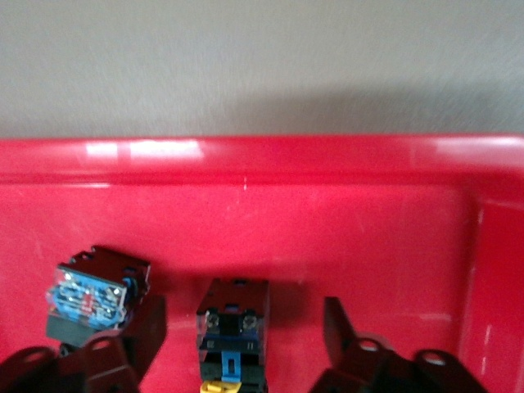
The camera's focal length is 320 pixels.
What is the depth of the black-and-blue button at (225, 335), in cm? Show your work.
Actual size ~ 2.9 cm
Edges: (196, 335), (264, 335)
Size in pixels = 264 - 196 = 68 px
Distance = focal length * actual size / size in pixels = 320 * 2.9 / 68 = 13.6 cm
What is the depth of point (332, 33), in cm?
13.8
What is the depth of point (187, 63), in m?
0.146
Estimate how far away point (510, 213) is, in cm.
13.4
